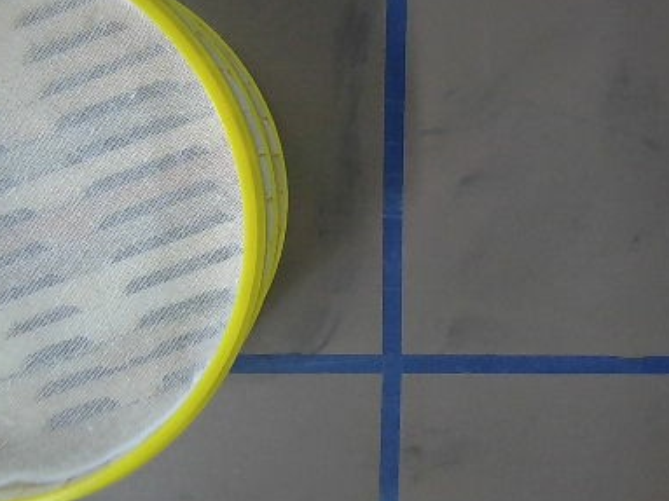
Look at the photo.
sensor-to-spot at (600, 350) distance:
0.412 m
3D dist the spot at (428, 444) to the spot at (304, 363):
0.078 m
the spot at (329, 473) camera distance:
0.426 m
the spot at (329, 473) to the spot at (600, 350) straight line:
0.155 m
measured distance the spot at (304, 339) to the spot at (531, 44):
0.187 m
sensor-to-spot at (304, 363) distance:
0.418 m
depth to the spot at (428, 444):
0.422 m
